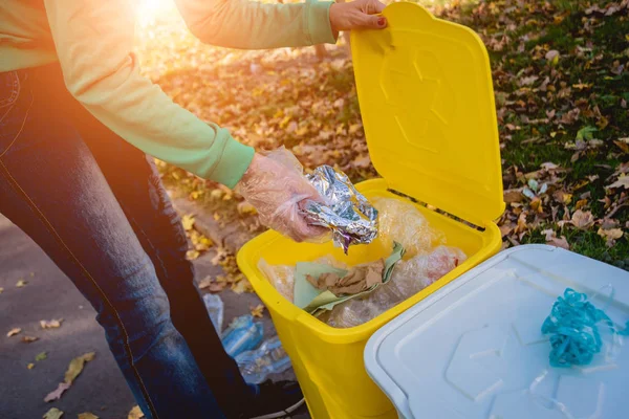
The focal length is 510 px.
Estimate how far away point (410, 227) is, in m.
1.634
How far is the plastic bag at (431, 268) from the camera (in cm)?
145.2
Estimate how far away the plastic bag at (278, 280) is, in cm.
155.5
